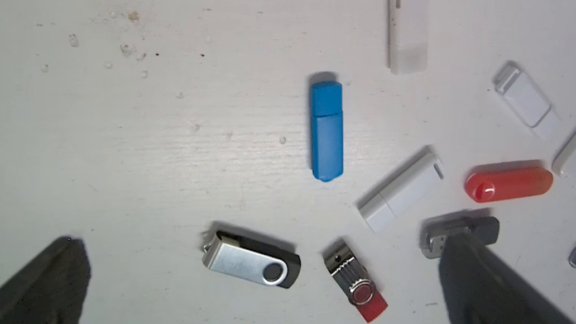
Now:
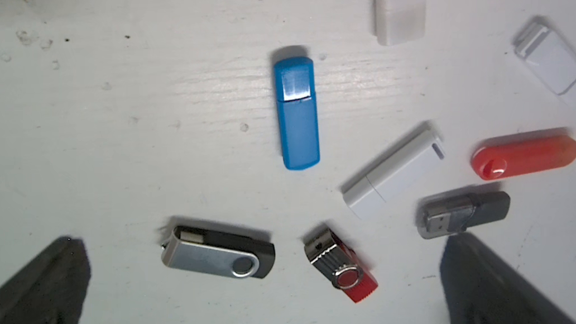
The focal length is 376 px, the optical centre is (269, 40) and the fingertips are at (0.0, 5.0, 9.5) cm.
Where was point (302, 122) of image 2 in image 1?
[330, 137]
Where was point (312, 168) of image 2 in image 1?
[335, 182]
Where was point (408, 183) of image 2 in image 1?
[415, 200]
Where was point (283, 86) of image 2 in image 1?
[317, 104]
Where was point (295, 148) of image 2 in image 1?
[323, 161]
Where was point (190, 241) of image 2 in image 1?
[229, 243]
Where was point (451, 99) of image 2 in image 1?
[447, 126]
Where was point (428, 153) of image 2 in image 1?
[431, 172]
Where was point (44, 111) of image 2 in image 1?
[128, 113]
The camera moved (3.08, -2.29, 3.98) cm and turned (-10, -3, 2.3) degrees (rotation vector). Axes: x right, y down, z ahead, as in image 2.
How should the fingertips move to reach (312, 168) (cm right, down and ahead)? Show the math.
Match in image 1: (335, 182)
Lens distortion: small
Without the rotation = (335, 182) rotated by (10, 3, -2.3) degrees = (356, 109)
Shift in y = 109 - 168 = -59 px
Pixels from centre = 109 - 40 = 69 px
Depth = (focal length * move down - pixels from centre * move ahead) / shift = (376 * (-2.29) - 69 * 3.98) / (-59) = (-861.04 - 274.62) / (-59) = -1135.66 / (-59) = 19.2 cm
Right of the camera: about 2.2 cm
Down from the camera: about 6.1 cm
From the fingertips = (right, down, depth) - fingertips = (2.2, 6.1, 19.2) - (0.0, 5.0, 9.5) = (2.2, 1.1, 9.7) cm
Between the fingers? no
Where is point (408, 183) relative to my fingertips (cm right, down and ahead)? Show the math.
Match in image 1: (415, 200)
Lens distortion: small
Without the rotation = (415, 200) rotated by (10, 3, -2.3) degrees = (434, 124)
Shift in y = 124 - 183 = -59 px
Pixels from centre = 124 - 40 = 84 px
Depth = (focal length * move down - pixels from centre * move ahead) / shift = (376 * (-2.29) - 84 * 3.98) / (-59) = (-861.04 - 334.32) / (-59) = -1195.36 / (-59) = 20.3 cm
Right of the camera: about 7.6 cm
Down from the camera: about 7.2 cm
From the fingertips = (right, down, depth) - fingertips = (7.6, 7.2, 20.3) - (0.0, 5.0, 9.5) = (7.6, 2.2, 10.8) cm
Between the fingers? no
